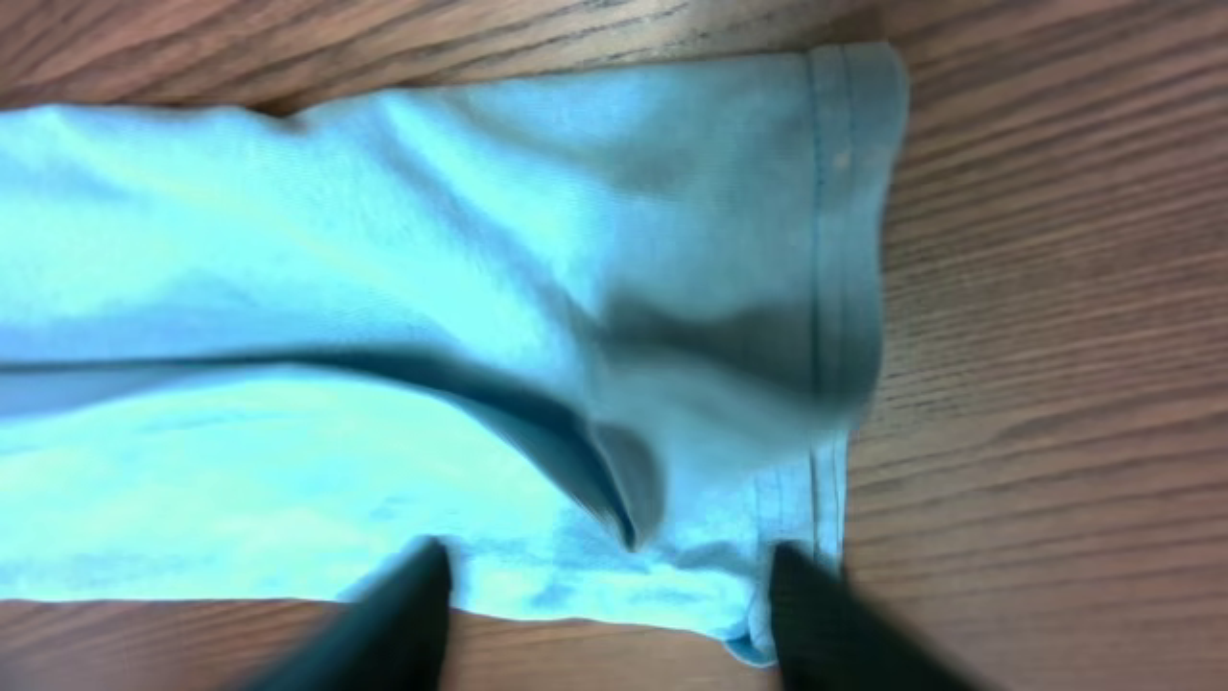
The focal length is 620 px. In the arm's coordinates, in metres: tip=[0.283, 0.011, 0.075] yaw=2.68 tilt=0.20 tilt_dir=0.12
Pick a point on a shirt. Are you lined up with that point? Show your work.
Shirt: pixel (386, 288)
Going straight down, the gripper lands at: (660, 325)
Error right in the image ≈ -0.076 m
Error up in the image ≈ 0.003 m
Image right, in the arm's axes = (cos(yaw), sin(yaw)) = (cos(2.68), sin(2.68)) = (-0.895, 0.445)
Image up, in the arm's axes = (-sin(yaw), cos(yaw)) = (-0.445, -0.895)
Move = error right × image right + error up × image up = -0.076 × (-0.895, 0.445) + 0.003 × (-0.445, -0.895) = (0.067, -0.037) m
New position = tip + move = (0.283, 0.011) + (0.067, -0.037) = (0.350, -0.026) m
Length of the move = √(0.067² + (-0.037)²) = 0.077 m
Lined up (within 0.02 m)? 0.077 ≥ 0.02, so no
